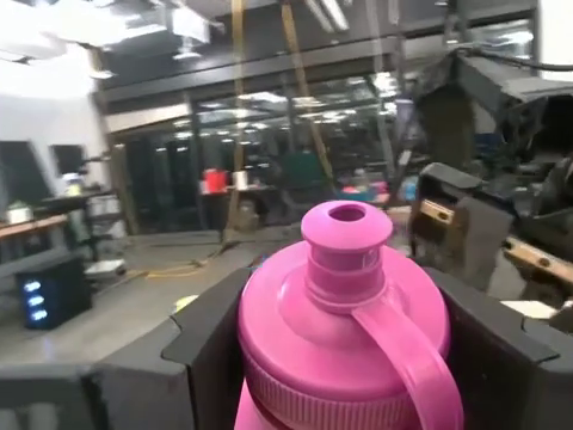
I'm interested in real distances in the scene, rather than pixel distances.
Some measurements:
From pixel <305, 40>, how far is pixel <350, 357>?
4.44 m
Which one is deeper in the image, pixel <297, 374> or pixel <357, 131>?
pixel <357, 131>
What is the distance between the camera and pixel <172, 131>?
4.78 m
